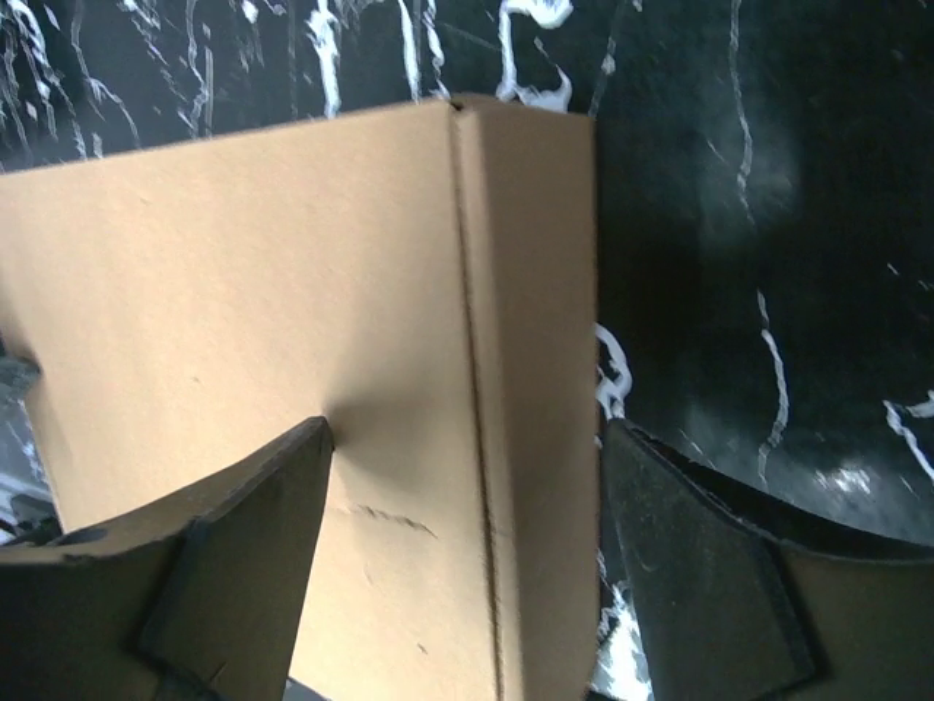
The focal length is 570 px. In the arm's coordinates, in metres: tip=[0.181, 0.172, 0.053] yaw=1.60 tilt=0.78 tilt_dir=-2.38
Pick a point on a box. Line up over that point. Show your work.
Box: at (377, 270)
Where the gripper would land: (466, 431)
Gap right in the image ≈ -0.009 m
Gap up in the image ≈ 0.043 m
Image right, in the arm's axes = (cos(yaw), sin(yaw)) = (cos(1.60), sin(1.60)) = (-0.029, 1.000)
Image up, in the arm's axes = (-sin(yaw), cos(yaw)) = (-1.000, -0.029)
Move = gap right × image right + gap up × image up = -0.009 × (-0.029, 1.000) + 0.043 × (-1.000, -0.029) = (-0.043, -0.010) m
Target = tip + move = (0.181, 0.172) + (-0.043, -0.010) = (0.138, 0.162) m
Distance to move = √((-0.043)² + (-0.010)²) = 0.044 m
Lined up already (within 0.02 m)? 0.044 ≥ 0.02, so no
